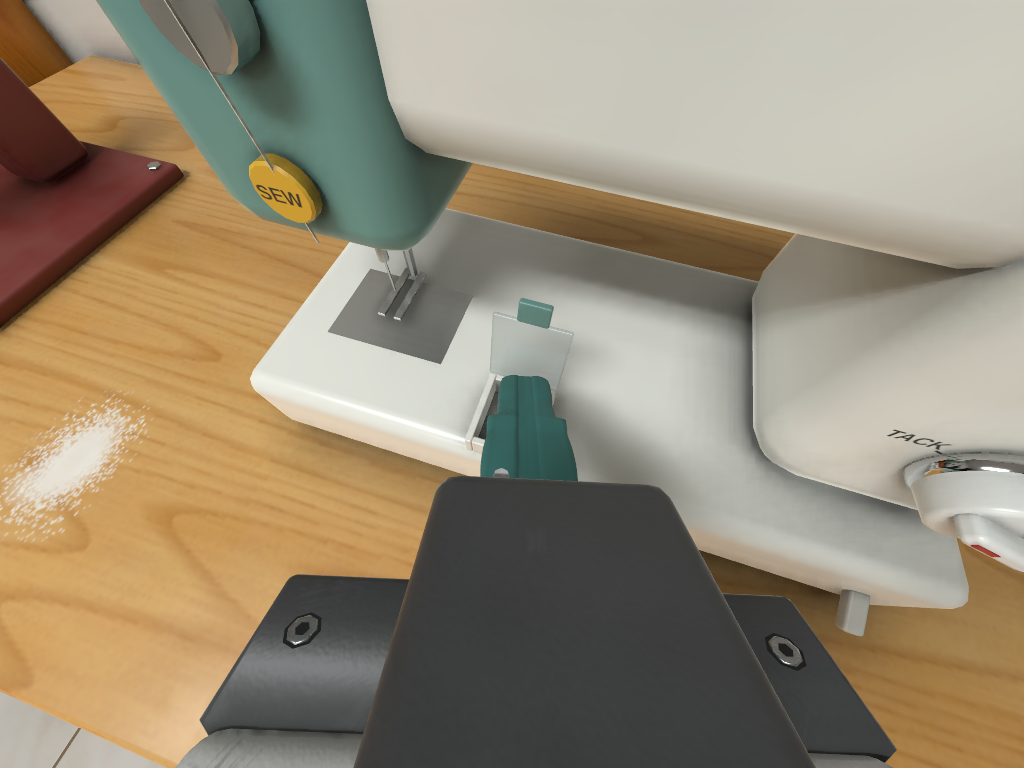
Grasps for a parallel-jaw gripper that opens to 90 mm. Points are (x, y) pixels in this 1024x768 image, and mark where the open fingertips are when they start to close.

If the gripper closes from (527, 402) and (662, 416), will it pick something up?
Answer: No

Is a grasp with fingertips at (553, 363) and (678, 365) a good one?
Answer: No

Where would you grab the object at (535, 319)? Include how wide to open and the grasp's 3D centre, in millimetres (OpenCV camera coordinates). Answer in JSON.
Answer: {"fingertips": [[470, 338], [593, 349]], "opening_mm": 64, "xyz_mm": [10, -21, 194]}

